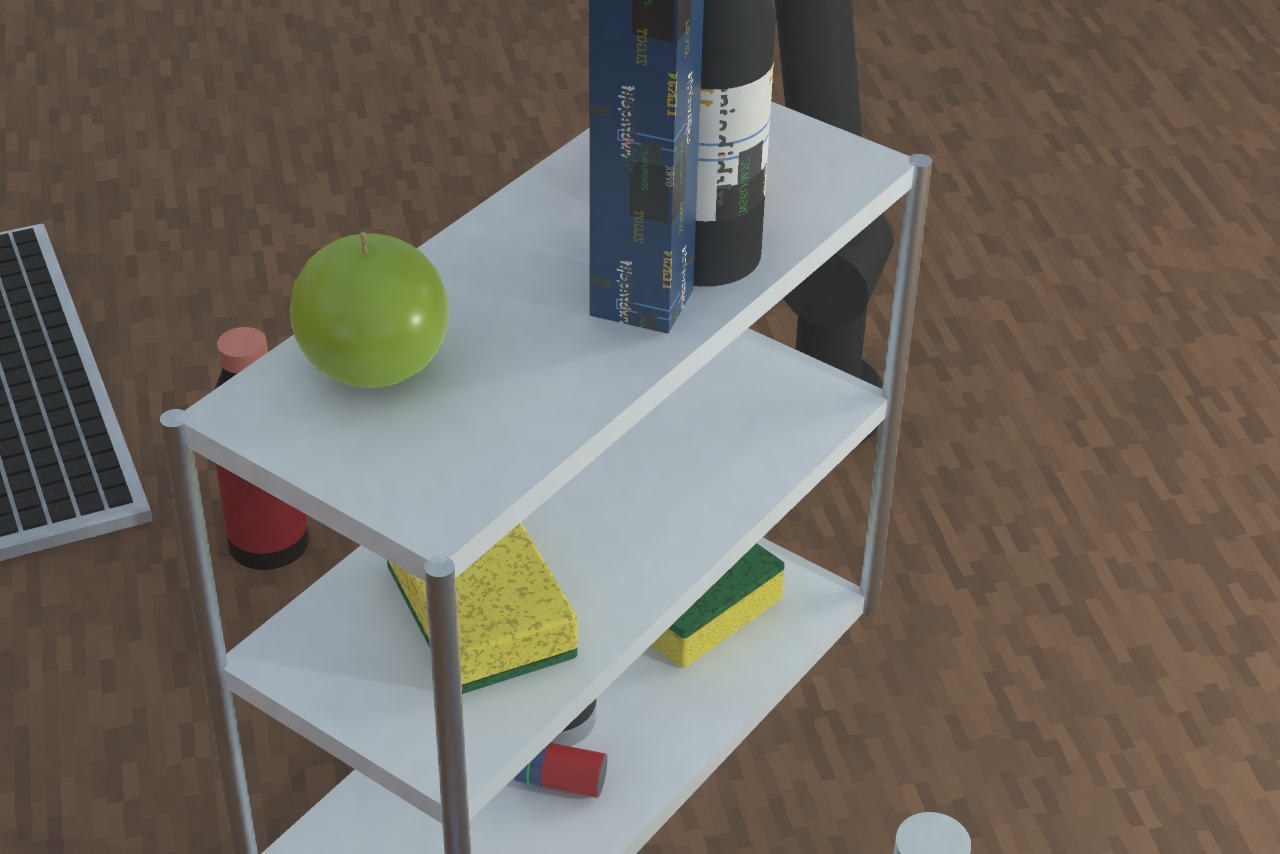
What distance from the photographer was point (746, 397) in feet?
4.200

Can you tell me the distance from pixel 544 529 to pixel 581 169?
19.8 centimetres

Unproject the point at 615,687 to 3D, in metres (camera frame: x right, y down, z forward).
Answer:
(-0.015, 0.160, 1.325)

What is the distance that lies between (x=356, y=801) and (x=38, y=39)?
0.956 m

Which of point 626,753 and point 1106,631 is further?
point 1106,631

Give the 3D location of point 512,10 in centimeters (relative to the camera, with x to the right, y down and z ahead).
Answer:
(-11.7, -38.2, 198.2)

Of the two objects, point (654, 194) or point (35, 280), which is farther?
point (35, 280)

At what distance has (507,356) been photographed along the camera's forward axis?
1042 mm

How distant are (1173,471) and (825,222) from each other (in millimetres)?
486

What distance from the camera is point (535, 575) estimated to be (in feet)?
3.674

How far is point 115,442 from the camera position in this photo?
4.900 ft

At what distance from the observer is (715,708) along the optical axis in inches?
51.69

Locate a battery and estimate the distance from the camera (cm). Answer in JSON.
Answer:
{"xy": [566, 770], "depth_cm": 124.5}

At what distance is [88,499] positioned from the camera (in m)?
1.444

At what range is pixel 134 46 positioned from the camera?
1.924 m

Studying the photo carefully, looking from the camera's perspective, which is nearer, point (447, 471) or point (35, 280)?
point (447, 471)

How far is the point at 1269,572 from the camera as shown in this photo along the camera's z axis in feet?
4.695

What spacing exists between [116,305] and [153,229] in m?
0.100
